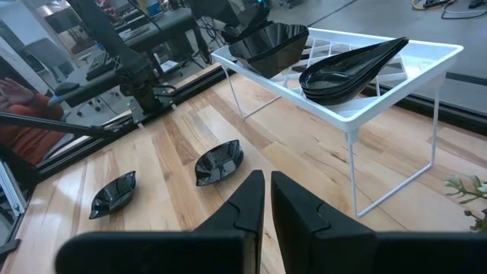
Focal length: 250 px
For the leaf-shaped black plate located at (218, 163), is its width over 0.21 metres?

no

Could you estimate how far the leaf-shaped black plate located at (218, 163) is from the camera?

0.425 metres

